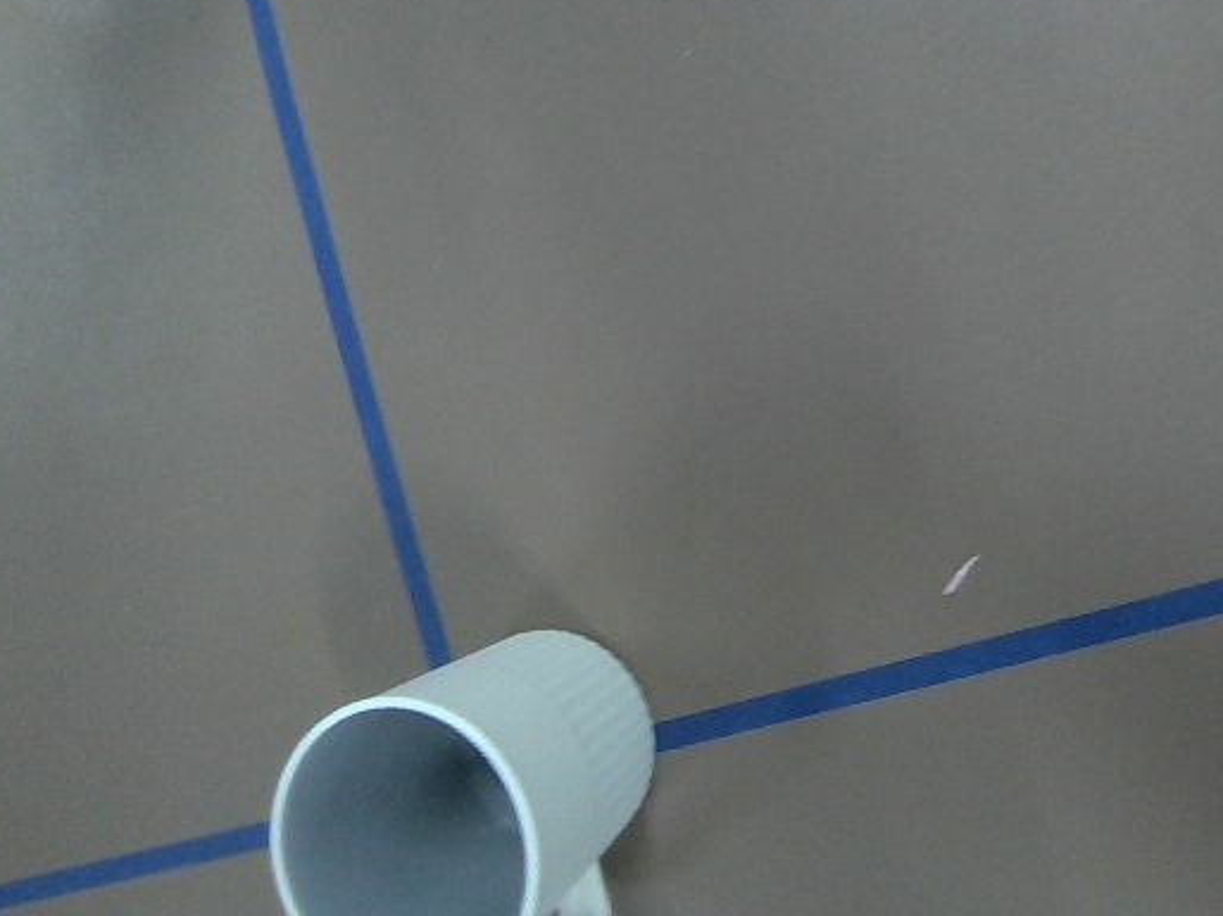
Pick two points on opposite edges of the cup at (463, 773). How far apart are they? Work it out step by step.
Physical size ≈ 11.8 cm
Endpoints: (281, 773), (650, 773)
Size in pixels = 650 - 281 = 369 px
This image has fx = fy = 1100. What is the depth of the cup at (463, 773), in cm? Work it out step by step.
Distance = focal length × physical size / size in pixels = 1100 × 11.8 / 369 = 35.2 cm
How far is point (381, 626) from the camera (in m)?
0.414
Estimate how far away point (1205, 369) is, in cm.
33.6
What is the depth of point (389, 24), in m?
0.416
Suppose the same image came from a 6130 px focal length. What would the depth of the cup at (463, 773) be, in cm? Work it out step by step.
Distance = focal length × physical size / size in pixels = 6130 × 11.8 / 369 = 196.0 cm
